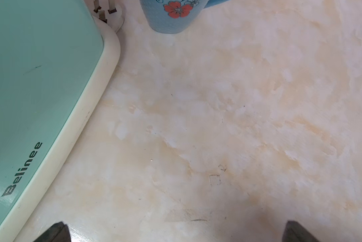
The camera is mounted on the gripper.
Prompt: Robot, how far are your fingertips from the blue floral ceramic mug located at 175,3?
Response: It's 16.3 cm.

